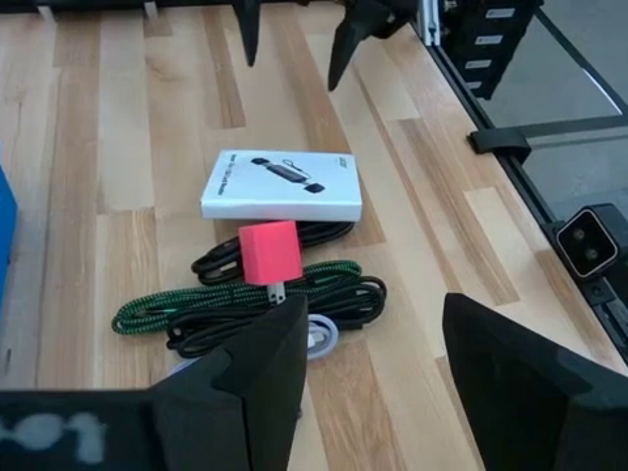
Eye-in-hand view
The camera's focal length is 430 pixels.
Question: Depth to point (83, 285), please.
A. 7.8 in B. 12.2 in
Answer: B

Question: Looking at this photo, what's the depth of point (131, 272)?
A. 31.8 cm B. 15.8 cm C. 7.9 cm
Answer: A

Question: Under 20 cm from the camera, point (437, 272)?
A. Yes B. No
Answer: B

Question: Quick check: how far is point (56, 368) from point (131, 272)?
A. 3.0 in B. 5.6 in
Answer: A

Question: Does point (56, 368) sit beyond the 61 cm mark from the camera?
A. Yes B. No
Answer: B

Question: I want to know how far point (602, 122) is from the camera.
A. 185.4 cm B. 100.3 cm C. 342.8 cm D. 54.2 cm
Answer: A

